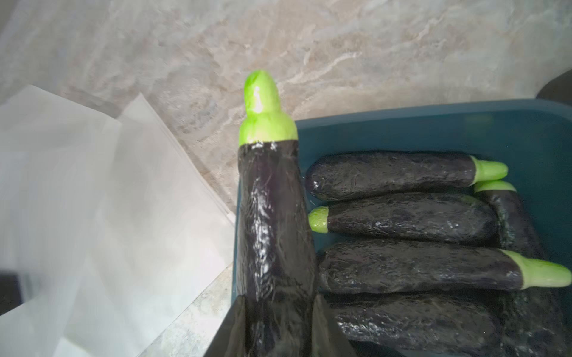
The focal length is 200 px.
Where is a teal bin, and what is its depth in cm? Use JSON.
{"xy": [402, 130], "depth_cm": 16.3}
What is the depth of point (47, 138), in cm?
31.5
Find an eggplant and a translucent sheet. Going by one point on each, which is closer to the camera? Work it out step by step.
Eggplant: at (354, 175), depth: about 18.0 cm
Translucent sheet: at (58, 138), depth: about 31.0 cm
Depths: 18.0 < 31.0
Closer: eggplant
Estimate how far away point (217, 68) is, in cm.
28.1
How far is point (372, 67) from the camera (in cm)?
24.0
